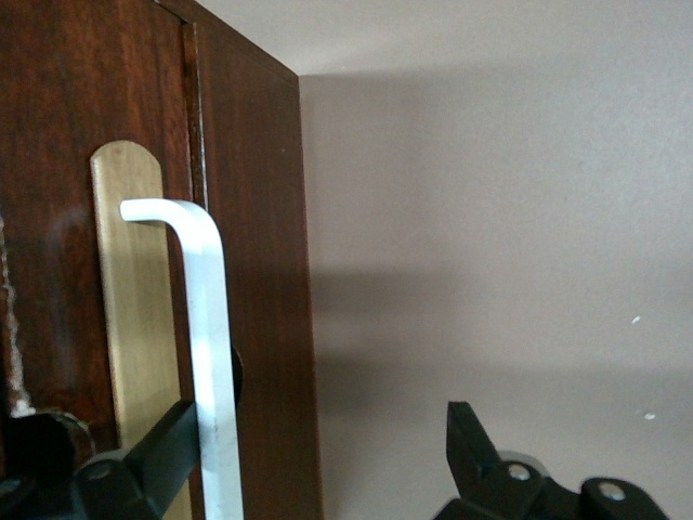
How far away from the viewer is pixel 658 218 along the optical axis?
22.2 cm

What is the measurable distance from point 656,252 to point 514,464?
175 millimetres

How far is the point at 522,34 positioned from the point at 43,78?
232 mm

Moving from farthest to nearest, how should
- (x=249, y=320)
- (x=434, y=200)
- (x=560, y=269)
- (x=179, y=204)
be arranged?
(x=434, y=200)
(x=560, y=269)
(x=249, y=320)
(x=179, y=204)

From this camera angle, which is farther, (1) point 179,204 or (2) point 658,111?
(2) point 658,111

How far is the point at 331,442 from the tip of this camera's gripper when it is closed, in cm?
15.3

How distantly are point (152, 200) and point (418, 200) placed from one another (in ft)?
0.54

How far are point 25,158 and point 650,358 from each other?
29.2cm

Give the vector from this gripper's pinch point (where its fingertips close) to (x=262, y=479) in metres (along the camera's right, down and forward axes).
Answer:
(-0.035, 0.050, 0.053)

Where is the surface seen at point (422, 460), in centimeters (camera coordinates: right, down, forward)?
(4.9, 13.1, 28.0)

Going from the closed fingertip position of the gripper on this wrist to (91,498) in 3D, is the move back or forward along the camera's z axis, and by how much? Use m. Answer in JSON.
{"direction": "back", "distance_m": 0.065}

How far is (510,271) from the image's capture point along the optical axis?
25.0 centimetres

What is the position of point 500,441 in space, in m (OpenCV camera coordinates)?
(0.095, 0.111, 0.261)

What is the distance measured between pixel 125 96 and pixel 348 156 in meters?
0.15

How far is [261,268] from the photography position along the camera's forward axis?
22.8 cm

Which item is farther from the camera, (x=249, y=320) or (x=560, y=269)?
(x=560, y=269)

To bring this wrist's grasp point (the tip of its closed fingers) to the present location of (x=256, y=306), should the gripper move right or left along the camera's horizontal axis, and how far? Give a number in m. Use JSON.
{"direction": "left", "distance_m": 0.039}

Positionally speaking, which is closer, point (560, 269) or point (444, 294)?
point (560, 269)

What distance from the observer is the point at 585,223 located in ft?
0.77

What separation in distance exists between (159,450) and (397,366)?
0.591ft

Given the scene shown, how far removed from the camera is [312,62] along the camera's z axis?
27.9 centimetres

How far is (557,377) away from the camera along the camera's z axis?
247mm

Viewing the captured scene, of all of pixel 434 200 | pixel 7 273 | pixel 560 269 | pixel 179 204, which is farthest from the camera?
pixel 434 200

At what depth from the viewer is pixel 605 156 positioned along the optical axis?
22.7 cm

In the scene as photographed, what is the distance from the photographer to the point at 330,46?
0.27m

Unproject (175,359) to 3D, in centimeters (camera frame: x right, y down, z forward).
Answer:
(-6.9, 3.7, 16.5)

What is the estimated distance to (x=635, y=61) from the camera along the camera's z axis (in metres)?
0.22
